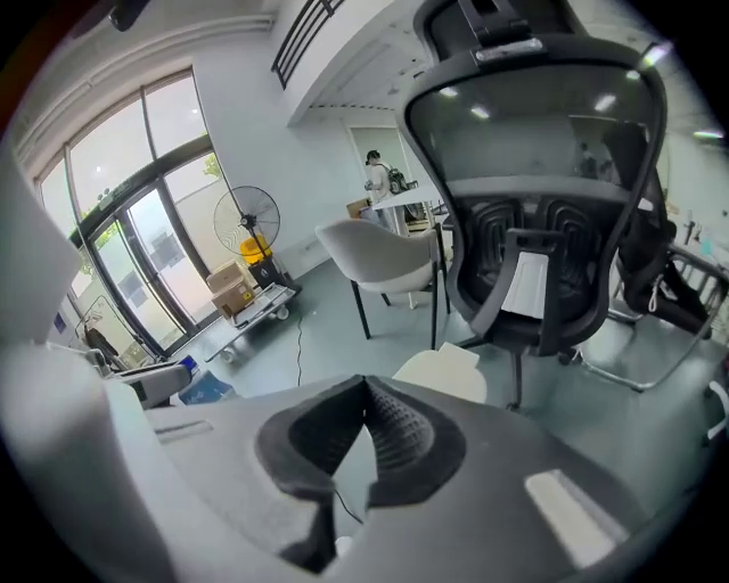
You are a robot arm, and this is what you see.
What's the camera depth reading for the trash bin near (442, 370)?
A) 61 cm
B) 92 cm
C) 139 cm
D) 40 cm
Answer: D
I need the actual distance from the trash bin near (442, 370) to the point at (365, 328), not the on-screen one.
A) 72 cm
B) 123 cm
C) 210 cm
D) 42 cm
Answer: A
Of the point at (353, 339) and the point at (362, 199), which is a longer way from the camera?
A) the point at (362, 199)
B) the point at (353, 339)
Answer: A
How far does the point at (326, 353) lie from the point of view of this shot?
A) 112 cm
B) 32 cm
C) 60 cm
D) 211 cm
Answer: A
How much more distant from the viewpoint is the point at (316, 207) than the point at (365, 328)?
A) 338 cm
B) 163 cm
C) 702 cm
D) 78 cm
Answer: B
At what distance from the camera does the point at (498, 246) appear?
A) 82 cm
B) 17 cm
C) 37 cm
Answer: C
